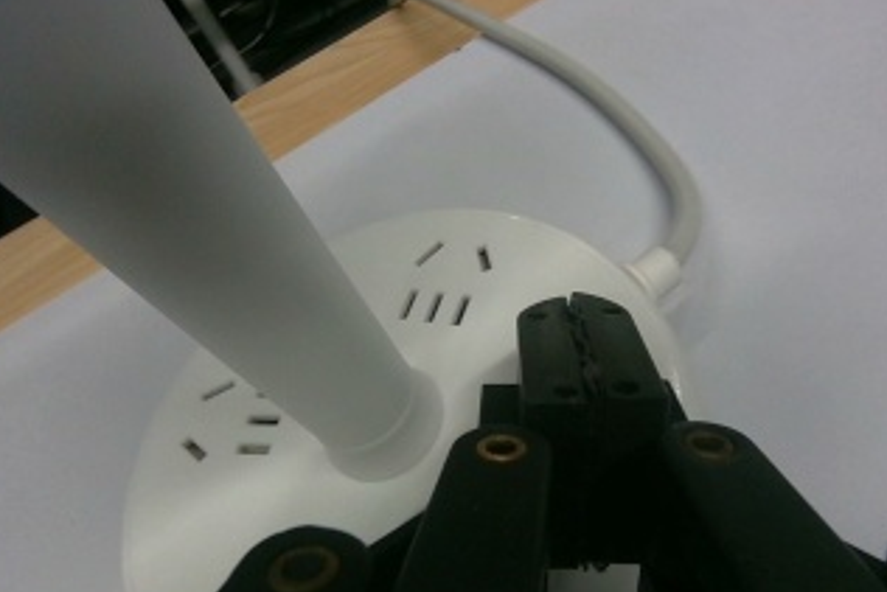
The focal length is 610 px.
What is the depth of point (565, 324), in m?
0.10
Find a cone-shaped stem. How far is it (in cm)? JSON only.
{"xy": [195, 206], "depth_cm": 6.5}
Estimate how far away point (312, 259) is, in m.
0.08
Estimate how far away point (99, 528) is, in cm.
15.6
